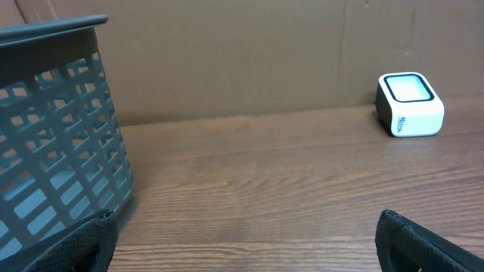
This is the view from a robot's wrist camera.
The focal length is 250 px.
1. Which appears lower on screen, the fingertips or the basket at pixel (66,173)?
The fingertips.
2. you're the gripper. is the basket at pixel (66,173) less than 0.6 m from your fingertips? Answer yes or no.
Yes.
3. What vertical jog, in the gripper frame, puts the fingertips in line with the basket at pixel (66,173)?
0.080 m down.
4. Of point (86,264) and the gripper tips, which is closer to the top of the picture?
The gripper tips.
